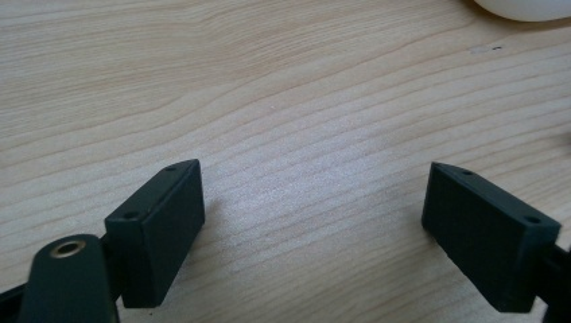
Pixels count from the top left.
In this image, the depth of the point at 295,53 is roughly 145 mm.
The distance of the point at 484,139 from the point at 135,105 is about 149 mm.
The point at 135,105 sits 128 mm from the camera.
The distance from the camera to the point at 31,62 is 141 mm.
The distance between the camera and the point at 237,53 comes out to 144 mm.
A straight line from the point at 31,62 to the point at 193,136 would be 95 mm long.
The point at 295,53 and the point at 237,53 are 29 mm apart.
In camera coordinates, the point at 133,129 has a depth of 122 mm.
